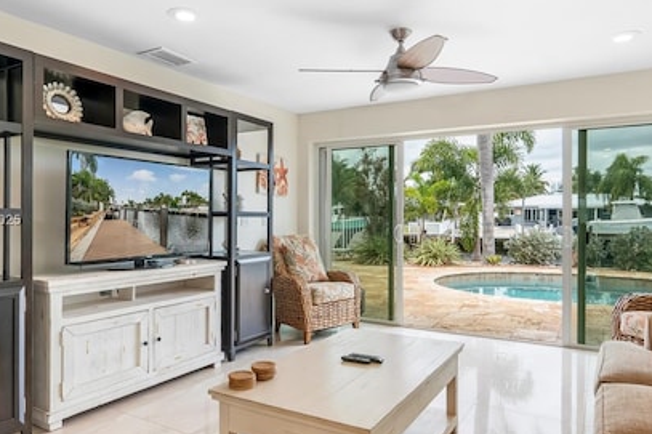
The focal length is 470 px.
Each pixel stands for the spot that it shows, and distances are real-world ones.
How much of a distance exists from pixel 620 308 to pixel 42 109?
3.92 meters

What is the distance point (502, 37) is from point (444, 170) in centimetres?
673

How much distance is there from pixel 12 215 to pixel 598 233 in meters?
4.36

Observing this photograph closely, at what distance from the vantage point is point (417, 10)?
9.09ft

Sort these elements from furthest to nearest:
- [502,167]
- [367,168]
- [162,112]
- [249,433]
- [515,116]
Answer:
[502,167] > [367,168] > [515,116] > [162,112] > [249,433]

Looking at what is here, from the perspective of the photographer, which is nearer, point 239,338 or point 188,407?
point 188,407

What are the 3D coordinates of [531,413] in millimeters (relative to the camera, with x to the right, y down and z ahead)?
(1225, 1176, 2804)

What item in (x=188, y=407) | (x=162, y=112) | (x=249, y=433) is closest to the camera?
(x=249, y=433)

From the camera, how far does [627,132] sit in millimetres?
4050

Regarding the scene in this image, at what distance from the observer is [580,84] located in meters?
4.09

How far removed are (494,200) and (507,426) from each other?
7630mm

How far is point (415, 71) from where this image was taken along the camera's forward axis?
9.67ft

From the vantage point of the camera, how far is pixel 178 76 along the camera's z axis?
4.06m

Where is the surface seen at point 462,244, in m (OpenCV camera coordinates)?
(2.88, 0.57, 9.95)

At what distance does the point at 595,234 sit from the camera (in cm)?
415

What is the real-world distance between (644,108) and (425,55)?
2.30 meters

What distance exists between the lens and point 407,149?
551 cm

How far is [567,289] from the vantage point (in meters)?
4.25

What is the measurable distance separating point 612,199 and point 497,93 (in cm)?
138

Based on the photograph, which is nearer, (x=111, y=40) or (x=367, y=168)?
(x=111, y=40)

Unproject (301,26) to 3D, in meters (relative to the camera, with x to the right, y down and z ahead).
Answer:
(-0.15, -1.22, 3.04)

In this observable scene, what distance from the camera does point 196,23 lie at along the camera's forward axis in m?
3.03

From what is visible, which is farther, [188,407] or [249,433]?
[188,407]
